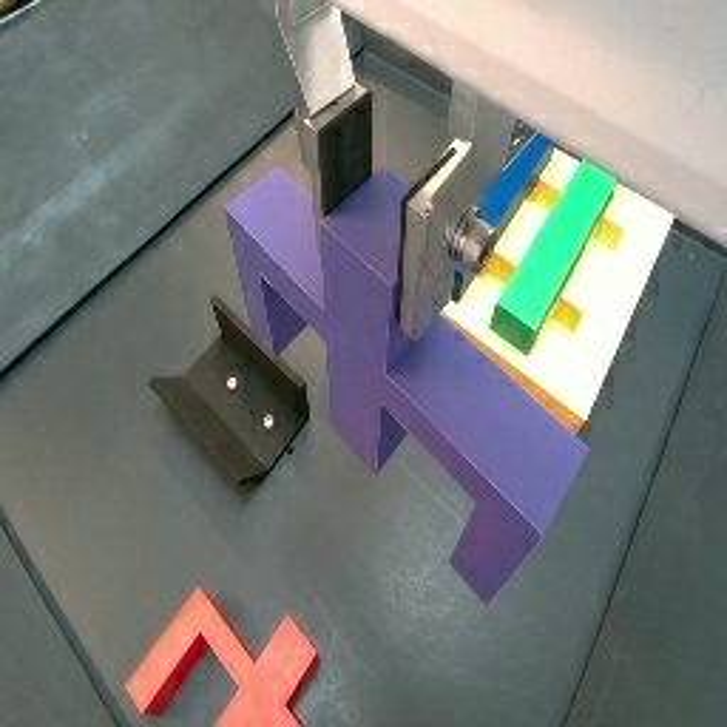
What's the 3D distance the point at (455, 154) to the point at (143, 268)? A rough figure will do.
Roughly 48 cm.
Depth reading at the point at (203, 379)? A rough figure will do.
Roughly 44 cm.
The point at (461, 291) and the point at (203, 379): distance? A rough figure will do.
Roughly 26 cm.
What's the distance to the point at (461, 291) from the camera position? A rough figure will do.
Roughly 41 cm.
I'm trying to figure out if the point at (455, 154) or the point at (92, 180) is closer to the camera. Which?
The point at (455, 154).
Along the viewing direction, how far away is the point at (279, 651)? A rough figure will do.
Roughly 32 cm.
